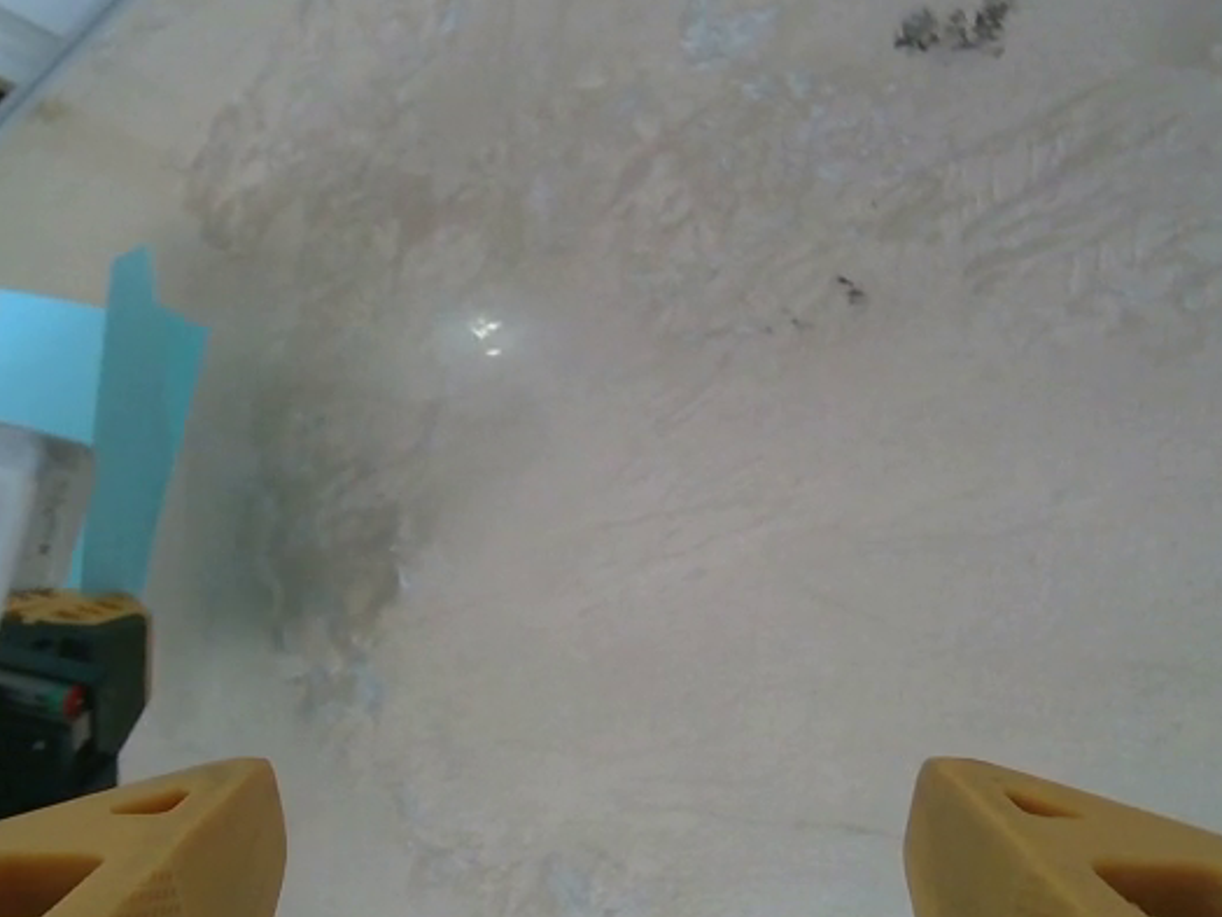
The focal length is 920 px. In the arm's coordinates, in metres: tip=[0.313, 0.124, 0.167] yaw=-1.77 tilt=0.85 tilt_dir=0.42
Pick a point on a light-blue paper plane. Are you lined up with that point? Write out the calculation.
Light-blue paper plane: pixel (85, 388)
Where the gripper would land, going straight down: (962, 714)
Offset right in the image ~ -0.293 m
Offset up in the image ~ 0.113 m
Image right, in the arm's axes = (cos(yaw), sin(yaw)) = (cos(-1.77), sin(-1.77)) = (-0.198, -0.980)
Image up, in the arm's axes = (-sin(yaw), cos(yaw)) = (0.980, -0.198)
Move = offset right * image right + offset up * image up = -0.293 * (-0.198, -0.980) + 0.113 * (0.980, -0.198) = (0.169, 0.265) m
Target = tip + move = (0.313, 0.124) + (0.169, 0.265) = (0.482, 0.389) m
Length of the move = sqrt(0.169**2 + 0.265**2) = 0.314 m
Lined up (within 0.02 m)? 0.314 >= 0.02, so no
